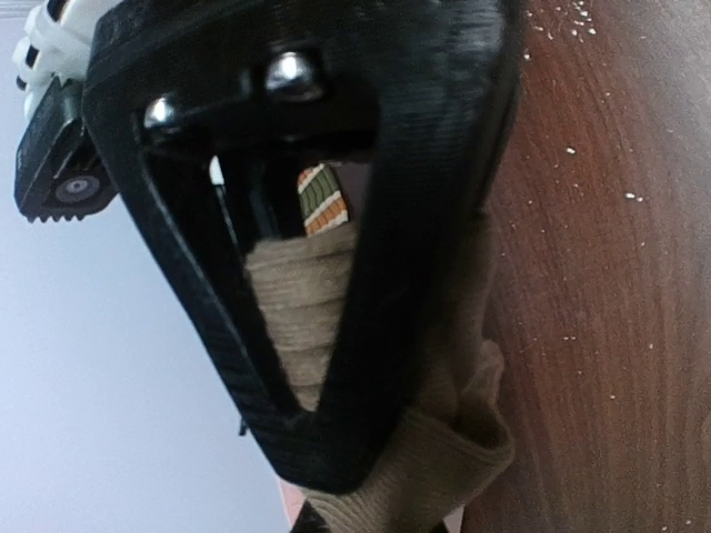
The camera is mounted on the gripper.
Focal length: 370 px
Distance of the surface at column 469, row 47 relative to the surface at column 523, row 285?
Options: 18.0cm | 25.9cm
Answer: 25.9cm
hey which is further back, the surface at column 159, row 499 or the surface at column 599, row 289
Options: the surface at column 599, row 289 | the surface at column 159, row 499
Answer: the surface at column 159, row 499
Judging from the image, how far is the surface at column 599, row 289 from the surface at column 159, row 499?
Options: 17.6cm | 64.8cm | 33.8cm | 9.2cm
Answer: 64.8cm
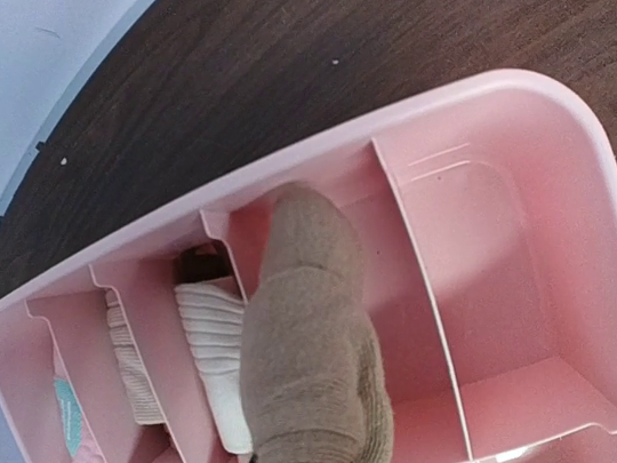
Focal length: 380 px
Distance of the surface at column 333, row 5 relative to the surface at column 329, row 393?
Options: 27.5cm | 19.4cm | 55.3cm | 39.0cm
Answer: 19.4cm
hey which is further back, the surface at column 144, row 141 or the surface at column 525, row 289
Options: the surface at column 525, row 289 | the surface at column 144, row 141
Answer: the surface at column 144, row 141
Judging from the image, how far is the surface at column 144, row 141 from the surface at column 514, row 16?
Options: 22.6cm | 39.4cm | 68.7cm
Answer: 22.6cm
